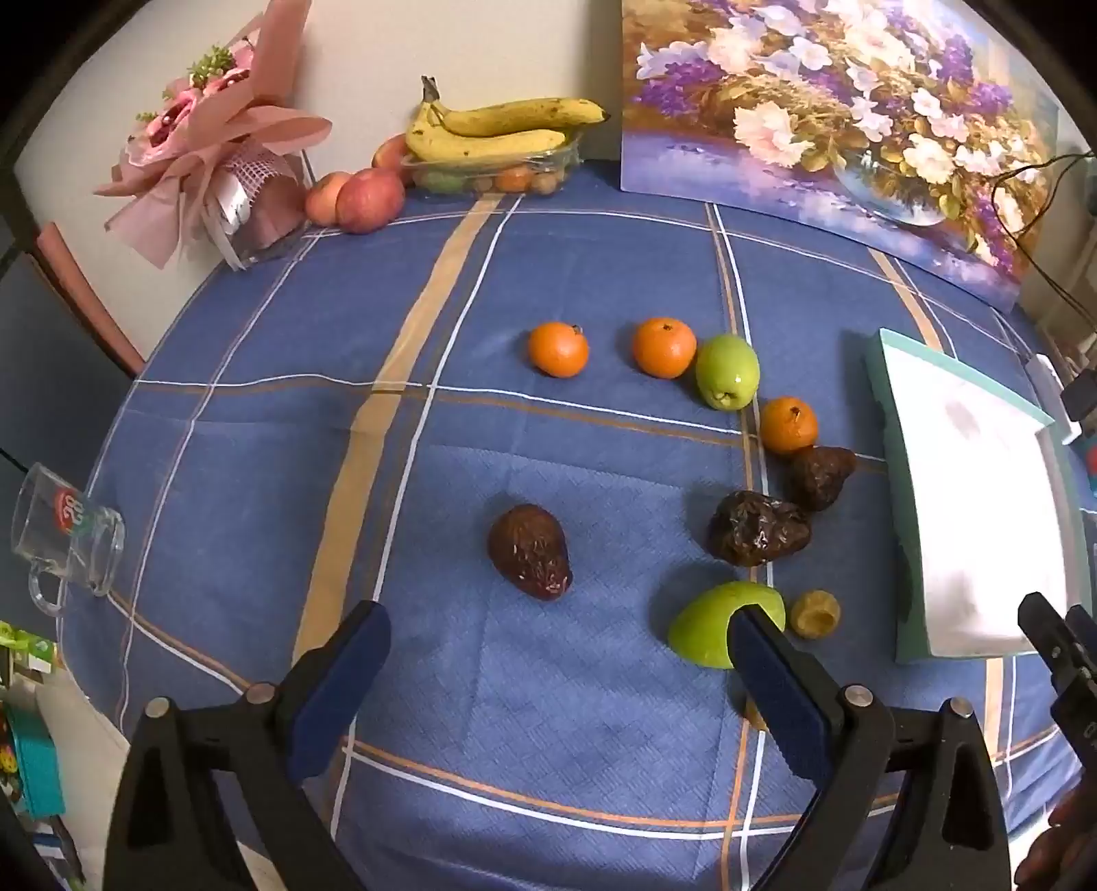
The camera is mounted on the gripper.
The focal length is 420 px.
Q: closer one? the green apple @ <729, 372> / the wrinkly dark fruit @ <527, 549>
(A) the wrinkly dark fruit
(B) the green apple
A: (A)
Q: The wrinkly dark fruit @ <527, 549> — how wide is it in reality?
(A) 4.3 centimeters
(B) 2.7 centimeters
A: (A)
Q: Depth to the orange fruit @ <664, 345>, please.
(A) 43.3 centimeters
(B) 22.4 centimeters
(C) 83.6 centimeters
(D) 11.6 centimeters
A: (B)
